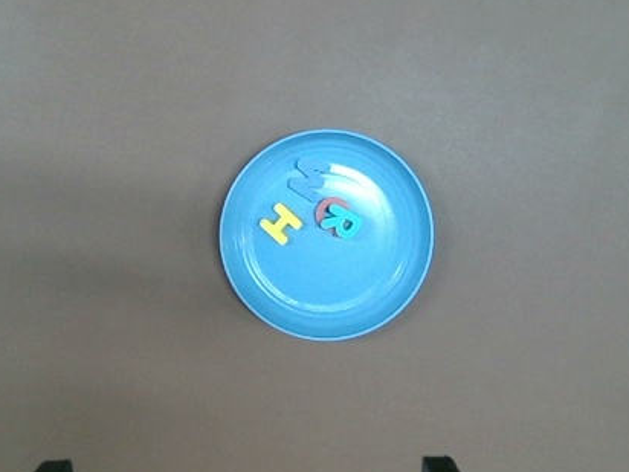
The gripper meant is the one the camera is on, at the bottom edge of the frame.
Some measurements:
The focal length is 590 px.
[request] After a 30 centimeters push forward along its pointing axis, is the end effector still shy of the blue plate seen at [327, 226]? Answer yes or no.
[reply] yes
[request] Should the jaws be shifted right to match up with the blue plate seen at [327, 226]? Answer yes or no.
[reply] yes
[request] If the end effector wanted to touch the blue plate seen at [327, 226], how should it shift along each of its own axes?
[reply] right: 5.1 centimeters / up: 3.7 centimeters / forward: 40.2 centimeters
